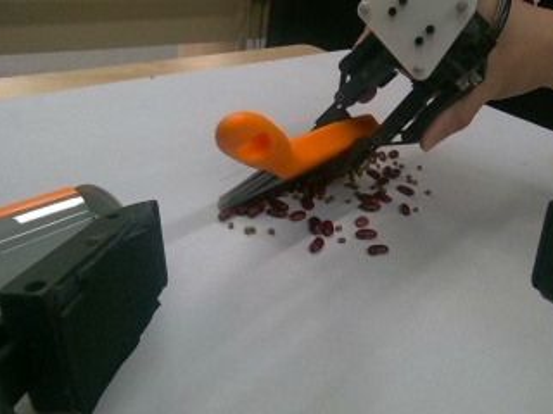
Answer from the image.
Which of the two, pixel (x=272, y=59) or the orange hand brush seen at (x=287, y=150), is further from the camera?
A) pixel (x=272, y=59)
B) the orange hand brush seen at (x=287, y=150)
A
Does the grey dustpan seen at (x=2, y=238) lie farther from the camera than pixel (x=182, y=213)?
A) Yes
B) No
B
What's the straight distance from the grey dustpan seen at (x=2, y=238) over to the orange hand brush seen at (x=287, y=150)?
A) 7 inches
B) 3 inches
C) 2 inches
D) 5 inches
A
Which is farther out, pixel (x=310, y=232) or pixel (x=517, y=363)?
A) pixel (x=310, y=232)
B) pixel (x=517, y=363)
A
Along the camera's depth axis, how much farther is pixel (x=370, y=175) than pixel (x=381, y=240)?
A) 5 inches
B) 17 inches
C) 9 inches
D) 3 inches
D
